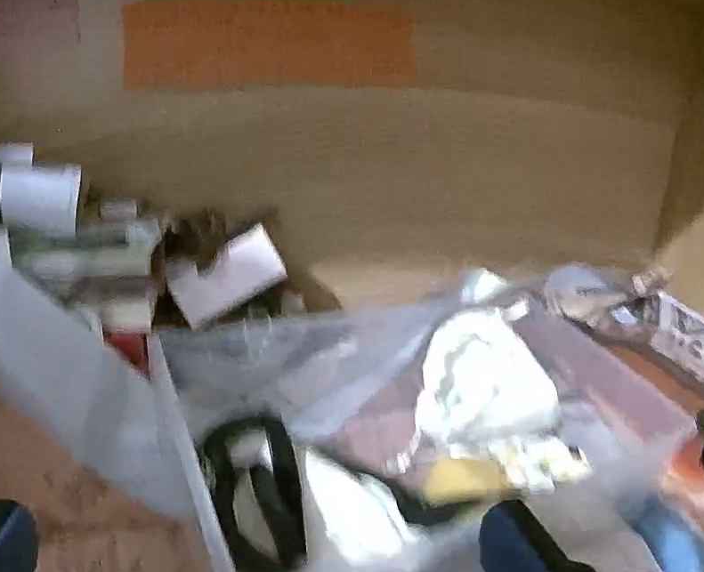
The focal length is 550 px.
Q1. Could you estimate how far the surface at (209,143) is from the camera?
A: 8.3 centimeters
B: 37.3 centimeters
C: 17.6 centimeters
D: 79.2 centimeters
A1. B

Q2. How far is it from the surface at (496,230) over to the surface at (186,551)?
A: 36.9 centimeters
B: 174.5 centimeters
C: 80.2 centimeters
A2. A

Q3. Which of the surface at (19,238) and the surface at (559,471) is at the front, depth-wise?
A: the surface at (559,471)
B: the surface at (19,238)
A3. B

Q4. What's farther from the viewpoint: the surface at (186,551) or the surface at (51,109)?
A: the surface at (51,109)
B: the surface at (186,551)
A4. A

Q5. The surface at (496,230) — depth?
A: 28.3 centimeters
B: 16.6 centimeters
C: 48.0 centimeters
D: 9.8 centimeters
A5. C

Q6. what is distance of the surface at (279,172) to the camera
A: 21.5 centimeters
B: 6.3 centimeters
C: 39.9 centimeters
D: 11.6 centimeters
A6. C

